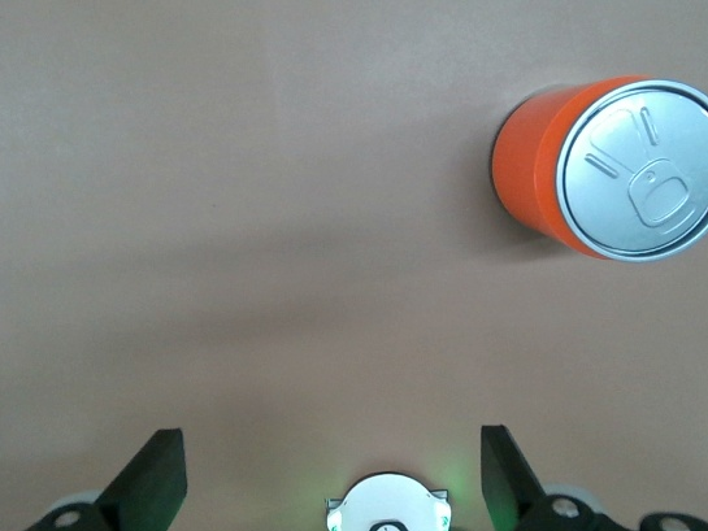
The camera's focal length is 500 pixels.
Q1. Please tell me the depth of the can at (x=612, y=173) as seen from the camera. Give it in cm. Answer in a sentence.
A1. In this image, the depth of the can at (x=612, y=173) is roughly 44.3 centimeters.

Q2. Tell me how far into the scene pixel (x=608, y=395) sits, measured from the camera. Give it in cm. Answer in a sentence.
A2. Pixel (x=608, y=395) has a depth from the camera of 72.4 centimeters.

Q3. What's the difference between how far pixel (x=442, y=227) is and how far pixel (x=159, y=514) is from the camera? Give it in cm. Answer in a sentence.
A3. In this image, pixel (x=442, y=227) is behind pixel (x=159, y=514) by roughly 52.6 centimeters.

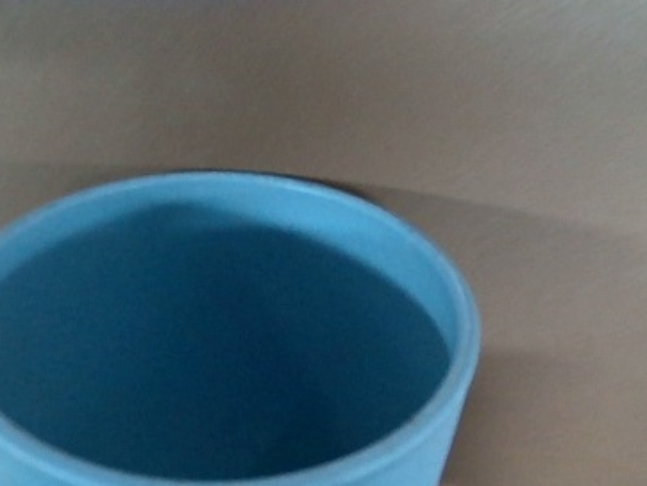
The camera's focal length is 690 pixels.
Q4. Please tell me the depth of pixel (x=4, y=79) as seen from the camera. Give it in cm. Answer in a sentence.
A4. In this image, the depth of pixel (x=4, y=79) is roughly 12.3 centimeters.

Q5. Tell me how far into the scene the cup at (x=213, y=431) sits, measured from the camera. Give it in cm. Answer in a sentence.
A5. The cup at (x=213, y=431) has a depth from the camera of 15.0 centimeters.

